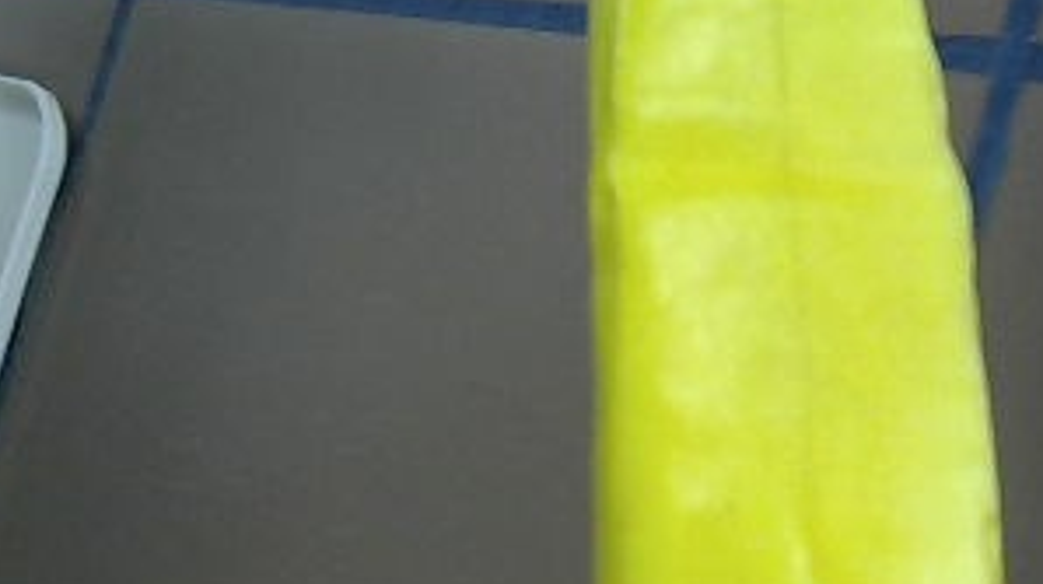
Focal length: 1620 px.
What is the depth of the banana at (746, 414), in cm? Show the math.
True size ≈ 3.1 cm
Endpoints: (599, 422), (984, 403)
Apparent size = √((984 - 599)² + (422 - 403)²) = 385 px
Depth = focal length × true size / apparent size = 1620 × 3.1 / 385 = 13.0 cm
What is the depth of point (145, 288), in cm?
59.4
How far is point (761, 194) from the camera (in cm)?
13.2
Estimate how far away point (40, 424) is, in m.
0.62
